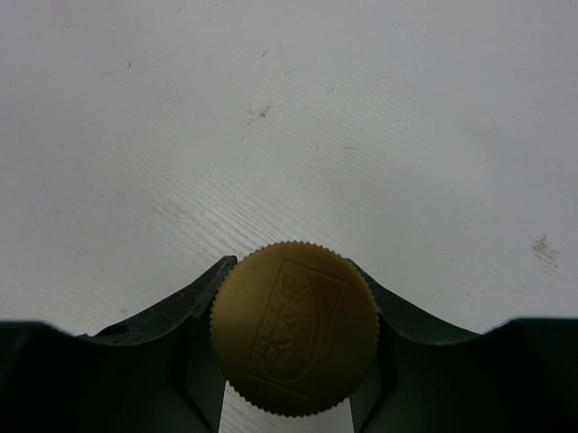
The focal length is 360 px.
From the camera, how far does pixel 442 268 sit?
0.21m

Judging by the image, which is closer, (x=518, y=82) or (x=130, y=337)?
(x=130, y=337)

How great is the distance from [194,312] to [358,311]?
4.1 cm

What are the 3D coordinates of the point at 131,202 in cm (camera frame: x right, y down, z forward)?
(-9.2, -0.8, 21.0)

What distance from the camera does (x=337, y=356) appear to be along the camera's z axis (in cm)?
6.9

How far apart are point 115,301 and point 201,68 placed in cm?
15.4

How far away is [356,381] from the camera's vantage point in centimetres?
6.9

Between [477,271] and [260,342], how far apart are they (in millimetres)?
183

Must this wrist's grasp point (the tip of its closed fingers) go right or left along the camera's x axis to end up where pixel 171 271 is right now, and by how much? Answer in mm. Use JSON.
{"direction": "left", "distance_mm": 65}

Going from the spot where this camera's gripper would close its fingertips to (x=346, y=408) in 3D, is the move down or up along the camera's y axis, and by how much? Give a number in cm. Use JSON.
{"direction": "down", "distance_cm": 8.3}

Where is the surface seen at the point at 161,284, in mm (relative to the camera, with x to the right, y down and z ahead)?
(-70, 39, 201)

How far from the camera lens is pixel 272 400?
0.222 ft

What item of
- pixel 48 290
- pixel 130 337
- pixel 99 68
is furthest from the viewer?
pixel 99 68

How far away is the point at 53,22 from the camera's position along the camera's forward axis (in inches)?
9.26

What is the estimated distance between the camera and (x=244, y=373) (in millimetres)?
68

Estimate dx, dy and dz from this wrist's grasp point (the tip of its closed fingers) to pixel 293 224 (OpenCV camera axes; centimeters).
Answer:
(0.5, -1.5, 6.2)

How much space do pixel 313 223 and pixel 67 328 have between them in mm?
150

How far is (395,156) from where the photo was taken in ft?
0.73

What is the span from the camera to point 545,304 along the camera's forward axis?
205mm

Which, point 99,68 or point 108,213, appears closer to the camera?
point 108,213

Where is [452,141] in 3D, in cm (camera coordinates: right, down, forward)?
(10.7, -4.7, 22.6)

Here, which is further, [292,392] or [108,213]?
[108,213]

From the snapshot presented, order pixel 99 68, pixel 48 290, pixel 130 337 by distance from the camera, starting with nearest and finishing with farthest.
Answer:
pixel 130 337 < pixel 48 290 < pixel 99 68

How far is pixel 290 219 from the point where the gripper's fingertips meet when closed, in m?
0.07

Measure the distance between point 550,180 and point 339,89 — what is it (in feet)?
0.48

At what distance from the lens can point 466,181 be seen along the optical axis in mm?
220

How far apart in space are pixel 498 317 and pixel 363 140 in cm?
13.1
